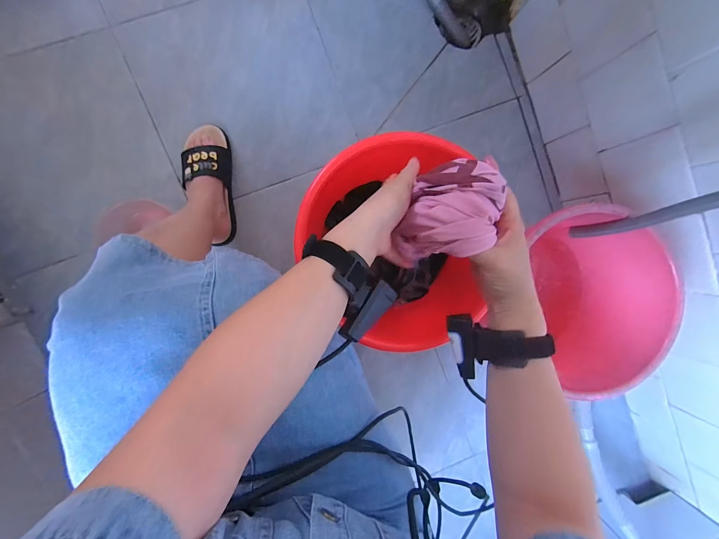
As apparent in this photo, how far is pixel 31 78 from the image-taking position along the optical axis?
604 millimetres

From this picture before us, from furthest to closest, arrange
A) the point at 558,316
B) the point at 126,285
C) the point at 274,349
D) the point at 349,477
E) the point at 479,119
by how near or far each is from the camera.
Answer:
1. the point at 479,119
2. the point at 558,316
3. the point at 349,477
4. the point at 126,285
5. the point at 274,349

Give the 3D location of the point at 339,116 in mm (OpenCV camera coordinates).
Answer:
(-44, -344, 682)

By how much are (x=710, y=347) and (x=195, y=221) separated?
3.179 feet

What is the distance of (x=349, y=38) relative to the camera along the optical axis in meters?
0.681

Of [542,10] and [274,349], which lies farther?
[542,10]

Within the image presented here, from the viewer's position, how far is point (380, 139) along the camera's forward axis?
1.351 ft

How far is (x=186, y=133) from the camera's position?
64.9 cm

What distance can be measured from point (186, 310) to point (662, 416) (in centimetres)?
104.8

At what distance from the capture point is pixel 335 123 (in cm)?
68.0

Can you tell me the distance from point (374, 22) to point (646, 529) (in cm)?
142.5

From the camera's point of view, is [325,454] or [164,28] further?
[164,28]

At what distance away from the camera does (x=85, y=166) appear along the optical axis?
615 millimetres

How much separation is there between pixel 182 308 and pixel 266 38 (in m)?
0.654

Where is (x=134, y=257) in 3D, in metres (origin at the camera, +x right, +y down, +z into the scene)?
(-0.241, -0.013, 0.325)

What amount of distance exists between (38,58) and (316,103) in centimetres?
55.1

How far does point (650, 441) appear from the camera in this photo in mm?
793

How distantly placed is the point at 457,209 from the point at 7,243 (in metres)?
0.869

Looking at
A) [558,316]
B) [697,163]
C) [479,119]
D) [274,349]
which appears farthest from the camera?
[479,119]

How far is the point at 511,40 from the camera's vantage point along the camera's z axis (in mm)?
723

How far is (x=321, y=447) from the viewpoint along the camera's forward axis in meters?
0.305

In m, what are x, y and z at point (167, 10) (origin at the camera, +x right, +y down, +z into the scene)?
(-0.401, -0.541, 0.631)

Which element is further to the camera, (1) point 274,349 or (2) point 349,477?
(2) point 349,477
